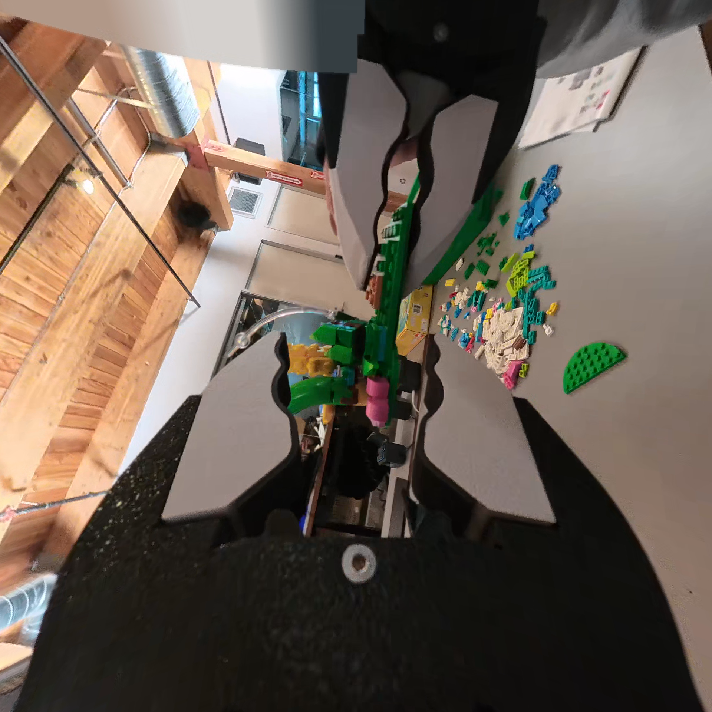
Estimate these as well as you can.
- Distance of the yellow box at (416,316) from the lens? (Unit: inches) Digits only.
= 31.1
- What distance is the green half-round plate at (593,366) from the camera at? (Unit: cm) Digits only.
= 27.2
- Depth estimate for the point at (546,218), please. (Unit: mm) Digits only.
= 390
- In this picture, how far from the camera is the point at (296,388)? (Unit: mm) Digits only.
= 158
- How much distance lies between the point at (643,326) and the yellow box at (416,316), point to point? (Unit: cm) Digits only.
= 56.3
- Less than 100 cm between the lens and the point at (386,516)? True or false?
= true
